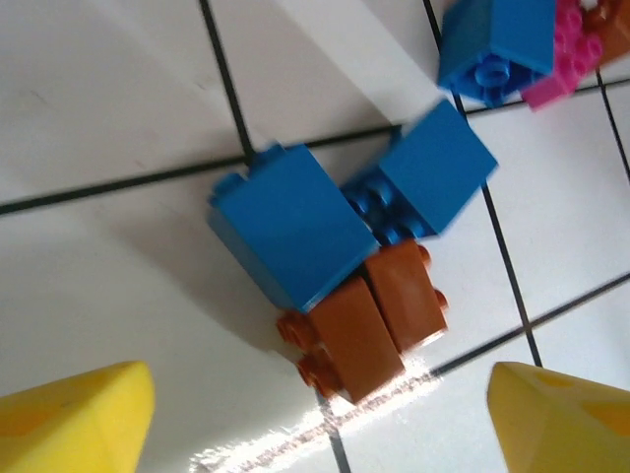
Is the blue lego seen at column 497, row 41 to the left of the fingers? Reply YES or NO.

NO

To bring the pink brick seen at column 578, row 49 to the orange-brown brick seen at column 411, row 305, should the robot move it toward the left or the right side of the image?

left

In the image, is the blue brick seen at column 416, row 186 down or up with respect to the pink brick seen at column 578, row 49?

down

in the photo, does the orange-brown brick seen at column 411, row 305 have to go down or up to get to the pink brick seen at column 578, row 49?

up

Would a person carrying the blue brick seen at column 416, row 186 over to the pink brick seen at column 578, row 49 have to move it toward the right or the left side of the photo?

right

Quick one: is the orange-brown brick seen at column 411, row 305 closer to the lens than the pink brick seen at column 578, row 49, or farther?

closer

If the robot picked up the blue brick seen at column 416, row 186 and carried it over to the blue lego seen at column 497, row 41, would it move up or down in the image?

up

